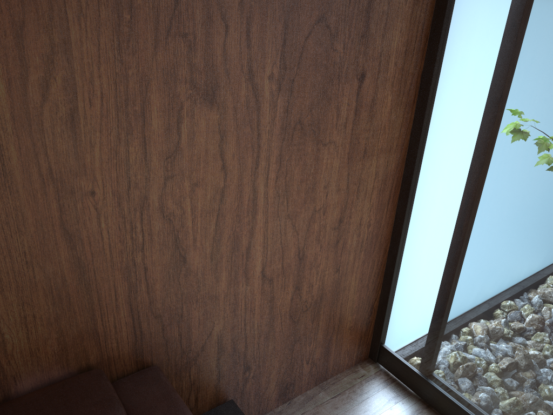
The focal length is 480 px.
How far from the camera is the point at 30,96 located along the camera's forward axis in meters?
0.93

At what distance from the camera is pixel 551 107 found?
1320 millimetres

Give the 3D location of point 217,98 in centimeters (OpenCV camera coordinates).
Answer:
(-16, -27, 118)

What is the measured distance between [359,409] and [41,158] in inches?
58.6

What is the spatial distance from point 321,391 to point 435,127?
1.13 meters

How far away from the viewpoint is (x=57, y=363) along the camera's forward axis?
3.91 ft

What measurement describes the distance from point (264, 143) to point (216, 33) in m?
0.33

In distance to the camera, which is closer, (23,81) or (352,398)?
(23,81)

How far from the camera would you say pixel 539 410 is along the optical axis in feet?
5.05

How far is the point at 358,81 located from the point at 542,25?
20.1 inches

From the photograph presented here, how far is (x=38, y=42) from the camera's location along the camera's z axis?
2.96 feet

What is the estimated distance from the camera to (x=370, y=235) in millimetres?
1791

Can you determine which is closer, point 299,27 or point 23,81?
point 23,81

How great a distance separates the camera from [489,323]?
1.62m

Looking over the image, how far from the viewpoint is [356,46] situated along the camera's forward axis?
1.39 meters

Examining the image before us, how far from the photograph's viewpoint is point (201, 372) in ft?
4.99

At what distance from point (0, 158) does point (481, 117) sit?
1.31 metres

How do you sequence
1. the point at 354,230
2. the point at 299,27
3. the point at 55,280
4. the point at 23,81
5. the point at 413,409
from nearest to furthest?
1. the point at 23,81
2. the point at 55,280
3. the point at 299,27
4. the point at 354,230
5. the point at 413,409

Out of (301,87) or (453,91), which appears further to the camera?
(453,91)

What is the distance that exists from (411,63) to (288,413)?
1.35 metres

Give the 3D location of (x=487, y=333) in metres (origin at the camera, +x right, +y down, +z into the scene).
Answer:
(0.69, 0.42, 1.63)

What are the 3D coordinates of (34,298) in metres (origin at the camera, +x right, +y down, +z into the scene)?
(-0.57, 0.20, 1.09)

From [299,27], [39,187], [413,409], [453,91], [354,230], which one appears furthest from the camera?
[413,409]
